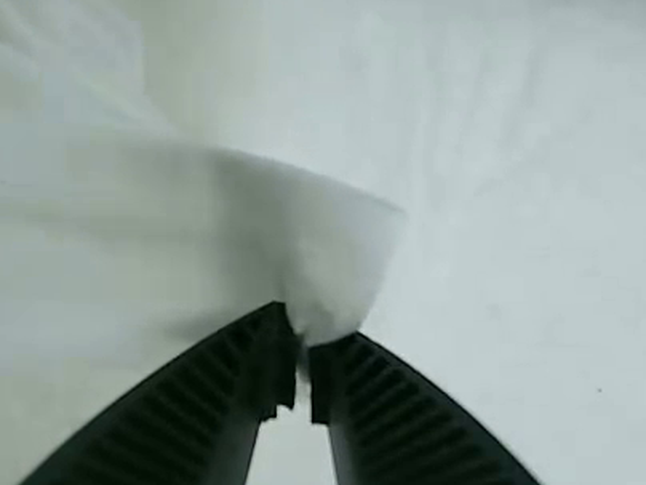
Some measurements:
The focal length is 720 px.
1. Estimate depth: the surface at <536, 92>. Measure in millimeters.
Its depth is about 169 mm.
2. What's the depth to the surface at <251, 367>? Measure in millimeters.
118 mm, roughly.
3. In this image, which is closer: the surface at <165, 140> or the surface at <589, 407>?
It's the surface at <165, 140>.
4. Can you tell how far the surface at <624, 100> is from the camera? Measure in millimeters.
Around 170 mm.
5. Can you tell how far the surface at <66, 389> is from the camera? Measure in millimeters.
Somewhere near 186 mm.
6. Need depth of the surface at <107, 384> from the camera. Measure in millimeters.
184 mm from the camera.
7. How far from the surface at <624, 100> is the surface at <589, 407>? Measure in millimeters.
They're about 83 mm apart.
